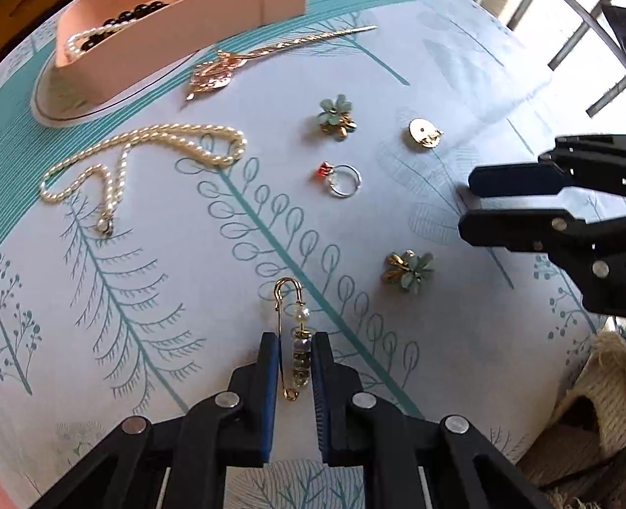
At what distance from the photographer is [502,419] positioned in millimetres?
131

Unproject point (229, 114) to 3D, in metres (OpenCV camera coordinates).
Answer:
(-0.046, -0.080, 0.155)

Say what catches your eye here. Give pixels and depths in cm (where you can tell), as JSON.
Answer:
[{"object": "pearl necklace", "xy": [122, 167]}, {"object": "leaf-print tablecloth", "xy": [154, 278], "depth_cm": 13.4}, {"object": "gold hair stick", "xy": [241, 62], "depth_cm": 15.8}, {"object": "pink jewelry box", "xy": [192, 22], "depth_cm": 14.1}, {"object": "red-stone ring", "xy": [342, 176]}]

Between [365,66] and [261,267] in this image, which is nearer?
[261,267]

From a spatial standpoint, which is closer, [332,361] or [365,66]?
[332,361]

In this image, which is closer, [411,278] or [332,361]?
[332,361]

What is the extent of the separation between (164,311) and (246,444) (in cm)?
8.8

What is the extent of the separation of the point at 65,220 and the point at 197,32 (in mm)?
148

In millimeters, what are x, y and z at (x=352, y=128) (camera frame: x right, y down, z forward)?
(23, -69, 156)

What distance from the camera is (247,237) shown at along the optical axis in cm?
14.1

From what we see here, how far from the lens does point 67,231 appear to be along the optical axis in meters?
0.134

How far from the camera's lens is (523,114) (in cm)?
17.7

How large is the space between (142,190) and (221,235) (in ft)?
0.180

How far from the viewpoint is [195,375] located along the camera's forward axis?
0.415 ft

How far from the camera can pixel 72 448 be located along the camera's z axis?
10.8 cm

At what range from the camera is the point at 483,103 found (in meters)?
0.173

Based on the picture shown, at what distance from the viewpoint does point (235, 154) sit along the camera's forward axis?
0.480 ft

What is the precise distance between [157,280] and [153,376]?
4.8 centimetres
